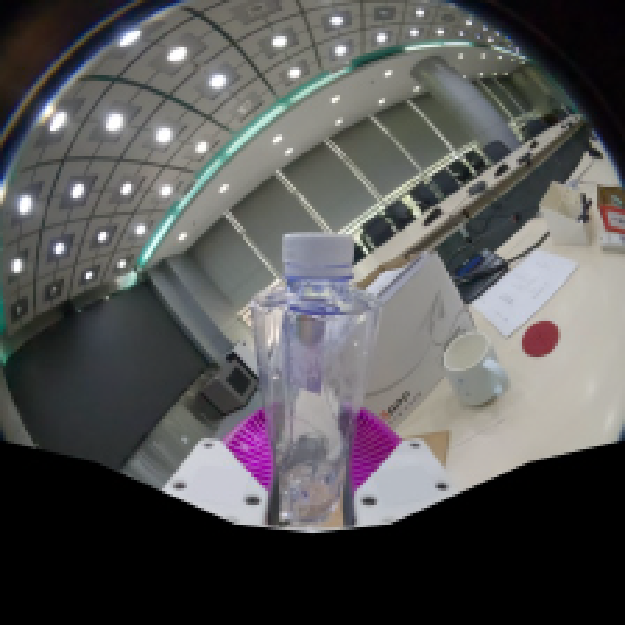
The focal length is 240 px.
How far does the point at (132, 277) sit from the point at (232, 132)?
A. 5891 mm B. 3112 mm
B. 3112 mm
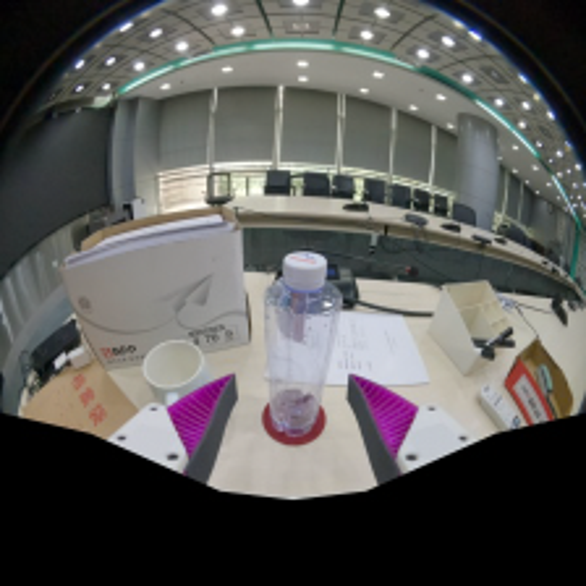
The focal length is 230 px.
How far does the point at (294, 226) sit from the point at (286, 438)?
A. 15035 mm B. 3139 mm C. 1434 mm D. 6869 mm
C. 1434 mm
